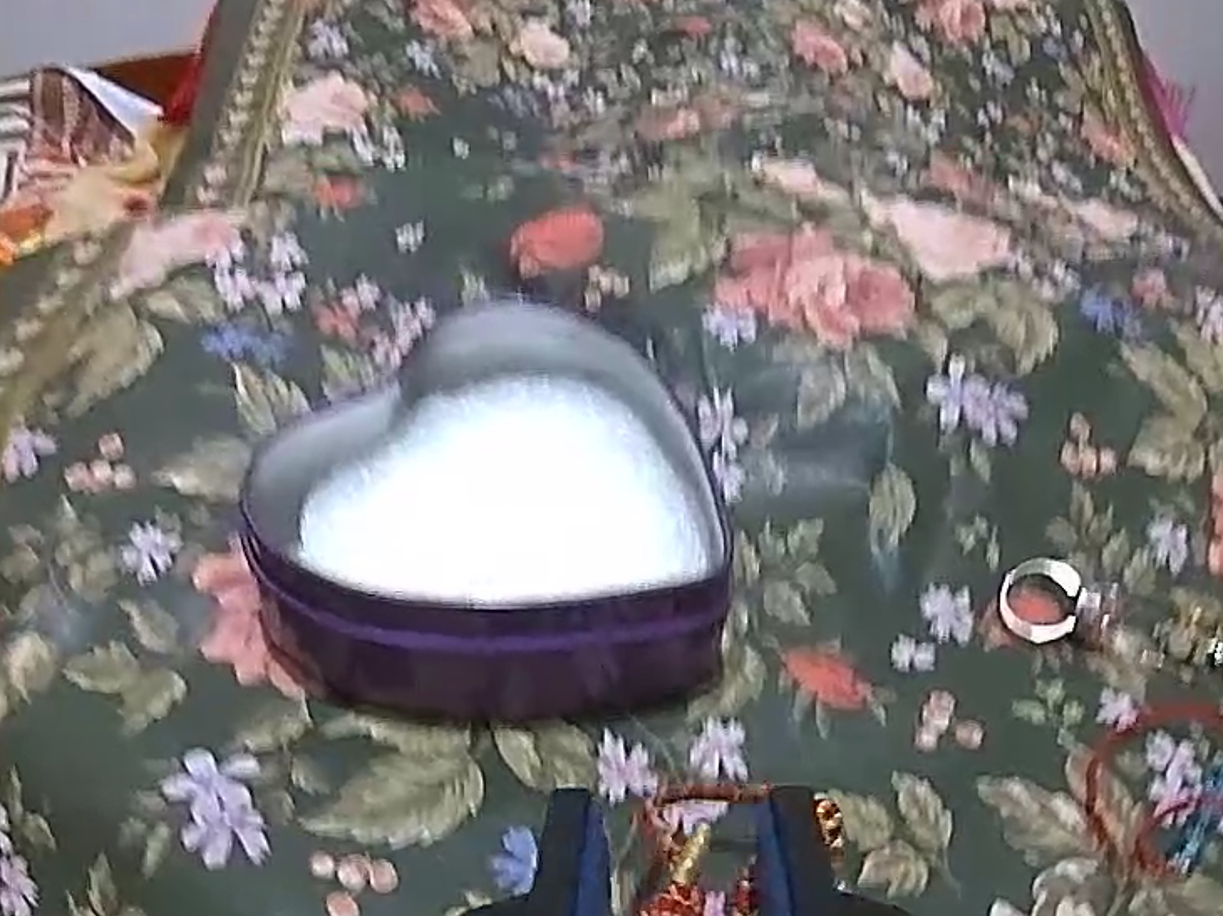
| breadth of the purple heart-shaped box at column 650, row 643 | 94 millimeters |
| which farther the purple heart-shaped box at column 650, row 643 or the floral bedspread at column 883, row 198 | the floral bedspread |
